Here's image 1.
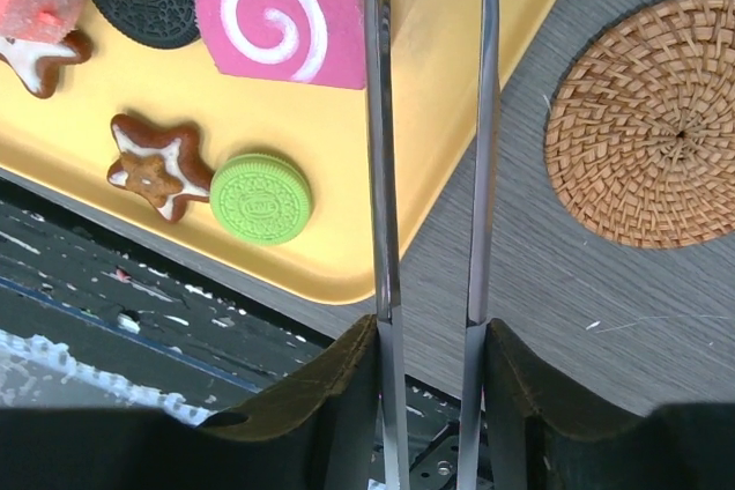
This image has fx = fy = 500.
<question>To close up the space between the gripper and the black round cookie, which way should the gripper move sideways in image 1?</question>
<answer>Left.</answer>
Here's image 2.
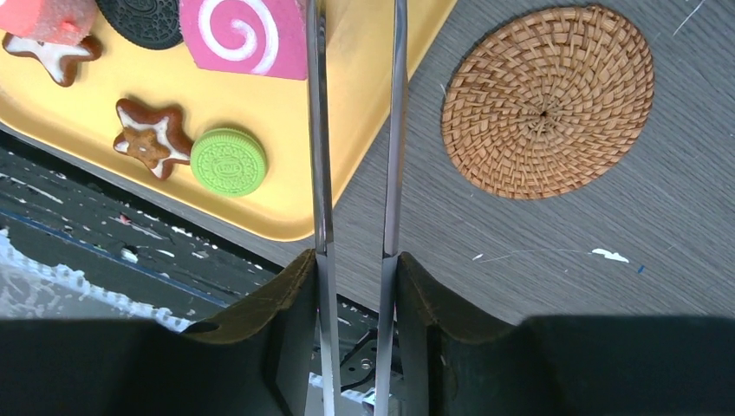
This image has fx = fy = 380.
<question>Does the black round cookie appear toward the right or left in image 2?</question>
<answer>Left.</answer>
